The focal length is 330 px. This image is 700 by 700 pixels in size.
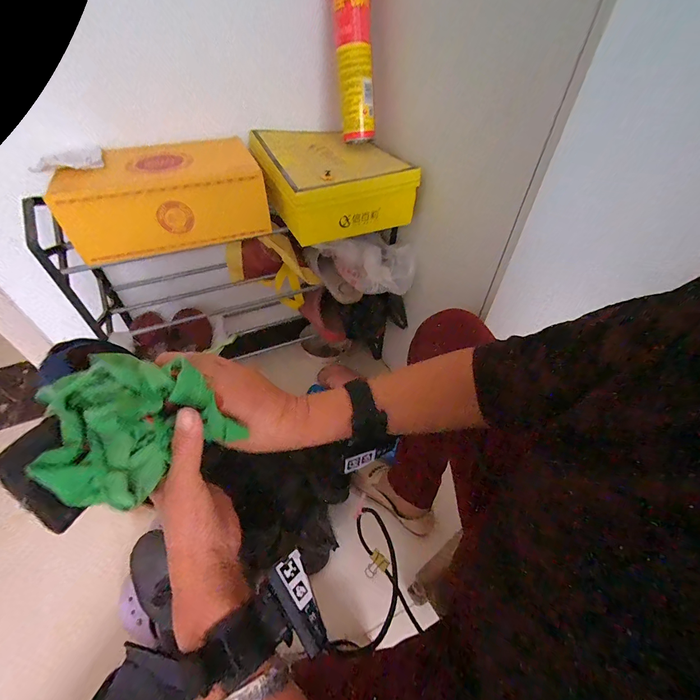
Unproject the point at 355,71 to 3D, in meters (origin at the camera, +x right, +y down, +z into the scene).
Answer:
(0.011, -0.498, 0.593)

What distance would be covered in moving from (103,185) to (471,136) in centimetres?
53.0

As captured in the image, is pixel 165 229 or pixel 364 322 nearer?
pixel 165 229

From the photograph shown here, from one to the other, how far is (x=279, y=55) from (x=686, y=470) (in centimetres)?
104.8

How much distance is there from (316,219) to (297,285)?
16.1cm

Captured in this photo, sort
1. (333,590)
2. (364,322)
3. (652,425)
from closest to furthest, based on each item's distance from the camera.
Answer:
(652,425), (333,590), (364,322)

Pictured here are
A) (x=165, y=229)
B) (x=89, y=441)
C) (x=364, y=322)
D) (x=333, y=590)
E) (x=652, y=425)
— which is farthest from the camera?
(x=364, y=322)

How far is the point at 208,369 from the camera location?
0.979ft

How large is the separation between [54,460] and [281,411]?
16.4 centimetres

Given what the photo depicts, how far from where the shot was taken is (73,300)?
56.9 centimetres

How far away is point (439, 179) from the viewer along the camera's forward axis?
0.506m

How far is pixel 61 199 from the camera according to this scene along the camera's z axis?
0.480 meters

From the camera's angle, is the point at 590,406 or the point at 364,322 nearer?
the point at 590,406

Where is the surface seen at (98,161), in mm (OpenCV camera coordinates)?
(-410, -307, 540)

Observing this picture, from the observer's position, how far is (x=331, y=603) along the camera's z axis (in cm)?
65.5

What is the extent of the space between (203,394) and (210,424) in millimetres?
26

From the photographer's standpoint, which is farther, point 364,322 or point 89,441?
point 364,322

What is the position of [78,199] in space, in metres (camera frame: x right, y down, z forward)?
(-0.397, -0.220, 0.485)

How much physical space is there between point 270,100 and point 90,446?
1.007 metres

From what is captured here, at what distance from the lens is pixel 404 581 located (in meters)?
0.679

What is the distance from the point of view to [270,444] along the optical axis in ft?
1.005

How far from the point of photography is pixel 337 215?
2.266ft

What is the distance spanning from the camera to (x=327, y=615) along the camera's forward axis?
2.102 feet
